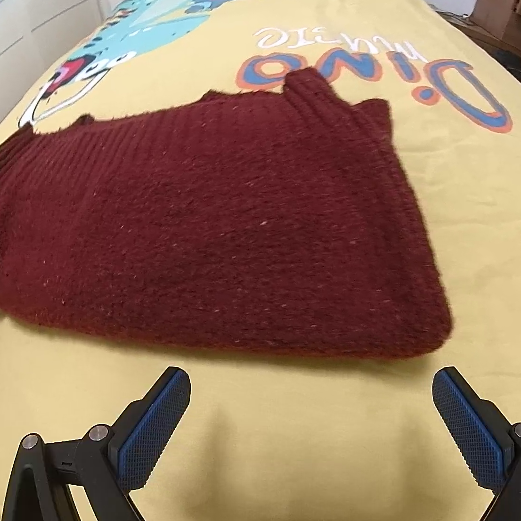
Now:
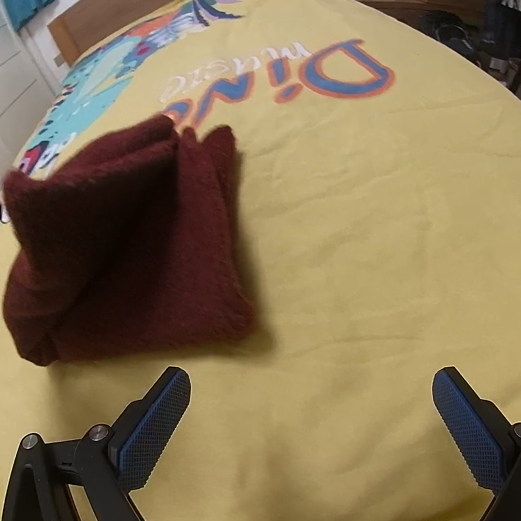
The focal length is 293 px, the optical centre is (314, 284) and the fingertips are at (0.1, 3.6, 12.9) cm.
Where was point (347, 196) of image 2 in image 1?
[497, 231]
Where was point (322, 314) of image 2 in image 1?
[478, 344]
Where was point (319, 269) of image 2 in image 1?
[476, 298]
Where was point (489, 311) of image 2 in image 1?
out of view
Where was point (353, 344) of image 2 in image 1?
[496, 378]
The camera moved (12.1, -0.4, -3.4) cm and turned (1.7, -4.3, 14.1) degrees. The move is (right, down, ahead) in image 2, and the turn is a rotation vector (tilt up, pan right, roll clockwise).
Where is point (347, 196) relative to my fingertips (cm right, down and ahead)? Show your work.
In image 1: (497, 231)
Lens distortion: too large to triangulate
Estimated depth ≈ 22.6 cm
Right of the camera ≈ 2.6 cm
Down from the camera ≈ -7.0 cm
From the fingertips = (right, down, depth) - fingertips = (2.6, -7.0, 22.6) - (0.1, 3.6, 12.9) = (2.5, -10.6, 9.7) cm
Between the fingers? no
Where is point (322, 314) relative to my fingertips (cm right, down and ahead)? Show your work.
In image 1: (478, 344)
Lens distortion: too large to triangulate
Estimated depth ≈ 19.2 cm
Right of the camera = (x - centre x) · depth / focal length = (322 - 314) · 19.2 / 293 = 0.5 cm
Down from the camera = (y - centre y) · depth / focal length = (314 - 284) · 19.2 / 293 = 2.0 cm
From the fingertips = (right, down, depth) - fingertips = (0.5, 2.0, 19.2) - (0.1, 3.6, 12.9) = (0.4, -1.6, 6.3) cm
Between the fingers? no
